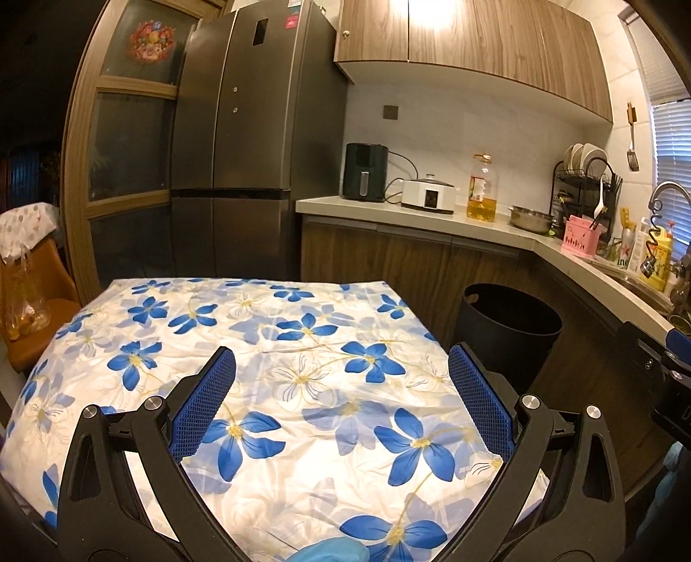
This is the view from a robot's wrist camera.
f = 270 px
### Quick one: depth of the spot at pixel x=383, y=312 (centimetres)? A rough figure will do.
Approximately 56 cm.

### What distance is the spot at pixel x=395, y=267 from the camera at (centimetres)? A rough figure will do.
Roughly 103 cm.

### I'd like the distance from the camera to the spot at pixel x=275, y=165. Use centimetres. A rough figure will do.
About 91 cm from the camera.

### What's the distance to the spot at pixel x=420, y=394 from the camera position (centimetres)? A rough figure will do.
Its depth is about 31 cm.

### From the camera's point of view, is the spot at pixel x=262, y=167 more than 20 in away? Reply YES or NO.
YES.

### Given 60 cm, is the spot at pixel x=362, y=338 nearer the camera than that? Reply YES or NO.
YES.

